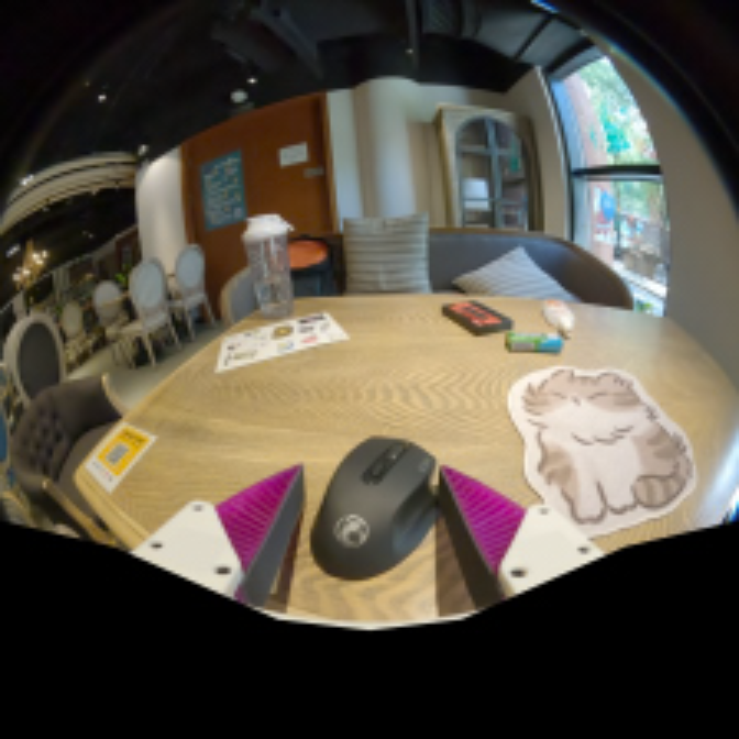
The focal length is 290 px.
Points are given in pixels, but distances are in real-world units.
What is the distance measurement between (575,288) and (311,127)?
285.5cm

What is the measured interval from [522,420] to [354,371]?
0.212 meters

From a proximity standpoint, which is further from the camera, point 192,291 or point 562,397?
point 192,291

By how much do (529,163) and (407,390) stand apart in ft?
8.751

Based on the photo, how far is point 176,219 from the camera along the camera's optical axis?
8.572ft

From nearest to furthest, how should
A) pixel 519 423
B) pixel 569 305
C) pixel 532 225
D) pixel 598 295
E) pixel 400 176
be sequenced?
pixel 519 423, pixel 569 305, pixel 598 295, pixel 532 225, pixel 400 176

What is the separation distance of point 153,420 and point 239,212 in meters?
3.261

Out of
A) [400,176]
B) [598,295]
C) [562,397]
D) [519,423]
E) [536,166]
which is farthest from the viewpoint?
[400,176]

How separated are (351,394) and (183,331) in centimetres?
362.3

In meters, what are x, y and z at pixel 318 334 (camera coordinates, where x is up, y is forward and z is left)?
(0.058, 0.490, 0.089)

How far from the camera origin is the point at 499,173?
1.847 m

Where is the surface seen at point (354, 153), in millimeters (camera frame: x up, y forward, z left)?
(2121, 2260, 152)

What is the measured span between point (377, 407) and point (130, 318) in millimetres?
3559

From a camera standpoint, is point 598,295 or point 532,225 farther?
point 532,225

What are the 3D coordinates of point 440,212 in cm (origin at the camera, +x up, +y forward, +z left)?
(151.7, 246.7, -68.5)

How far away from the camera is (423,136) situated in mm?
2034

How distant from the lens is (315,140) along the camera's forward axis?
224.2 cm

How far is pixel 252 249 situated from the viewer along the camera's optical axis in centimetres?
51.0

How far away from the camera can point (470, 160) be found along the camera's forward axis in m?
1.859

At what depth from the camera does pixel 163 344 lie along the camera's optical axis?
280.7cm

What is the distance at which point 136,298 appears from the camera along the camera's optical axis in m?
2.007

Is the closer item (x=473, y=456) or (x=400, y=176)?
(x=473, y=456)

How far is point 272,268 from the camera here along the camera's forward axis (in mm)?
536
